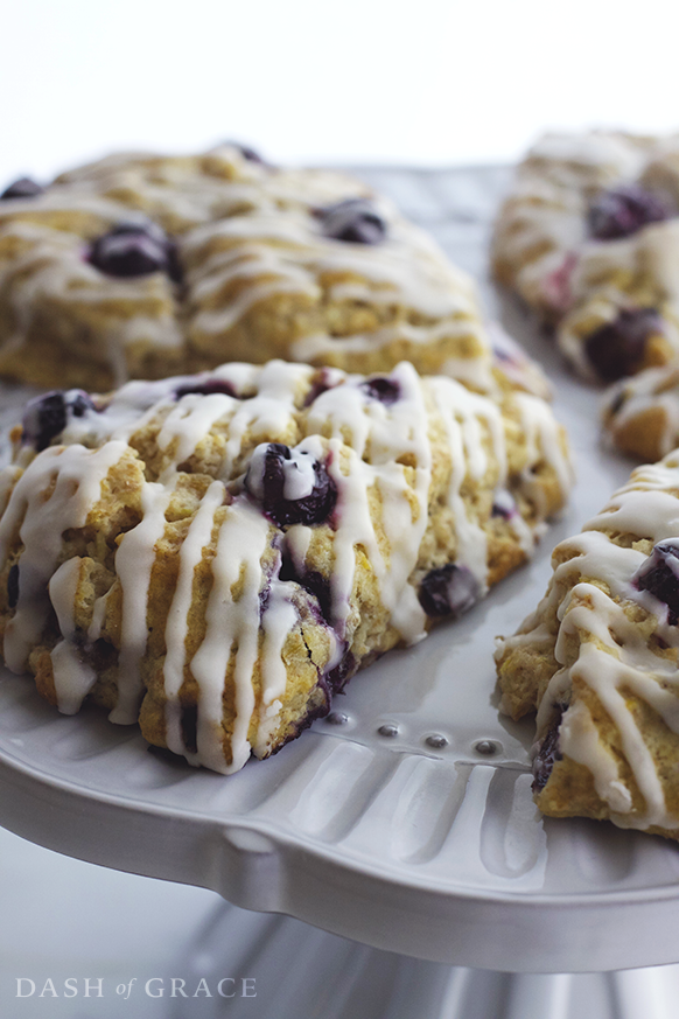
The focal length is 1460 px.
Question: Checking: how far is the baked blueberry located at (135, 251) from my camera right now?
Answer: 23.8 cm

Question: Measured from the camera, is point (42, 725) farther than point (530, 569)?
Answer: No

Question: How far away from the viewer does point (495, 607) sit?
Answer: 19.7 cm

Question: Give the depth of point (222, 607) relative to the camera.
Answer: 17.1 cm

